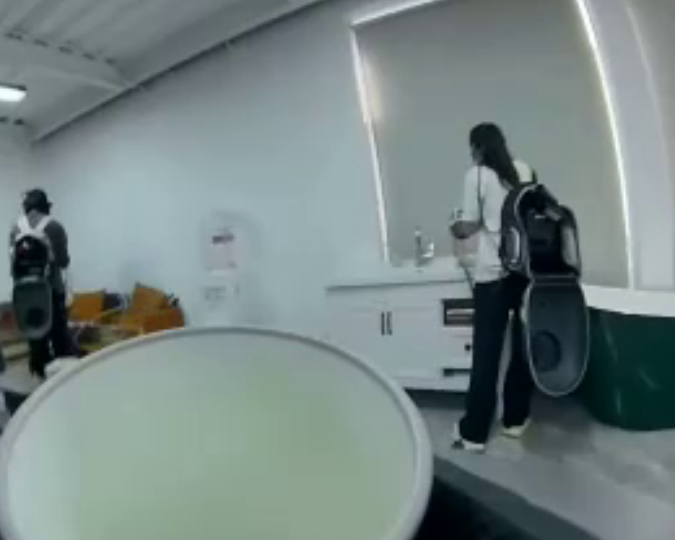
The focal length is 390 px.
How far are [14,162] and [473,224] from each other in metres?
5.435

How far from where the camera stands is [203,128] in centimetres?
341.2

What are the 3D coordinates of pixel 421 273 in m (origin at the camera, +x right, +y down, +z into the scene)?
(0.489, 0.024, 2.357)

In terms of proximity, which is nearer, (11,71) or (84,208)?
(11,71)

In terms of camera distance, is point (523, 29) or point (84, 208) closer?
point (523, 29)

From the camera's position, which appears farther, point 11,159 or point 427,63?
point 11,159

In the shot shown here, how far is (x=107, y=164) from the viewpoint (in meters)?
3.863

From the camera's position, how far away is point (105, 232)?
13.165 feet

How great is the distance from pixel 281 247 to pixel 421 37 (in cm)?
201.3

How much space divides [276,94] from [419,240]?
167.9cm

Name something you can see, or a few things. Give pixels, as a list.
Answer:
- cup (214,530)

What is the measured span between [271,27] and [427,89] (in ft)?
4.764

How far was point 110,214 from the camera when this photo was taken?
395.1 cm

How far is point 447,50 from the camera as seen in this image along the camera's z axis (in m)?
2.771

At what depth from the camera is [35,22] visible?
7.162ft

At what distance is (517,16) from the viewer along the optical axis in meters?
2.587

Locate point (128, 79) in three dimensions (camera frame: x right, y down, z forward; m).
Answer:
(-2.069, -2.023, 3.388)

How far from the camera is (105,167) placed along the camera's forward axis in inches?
152.96
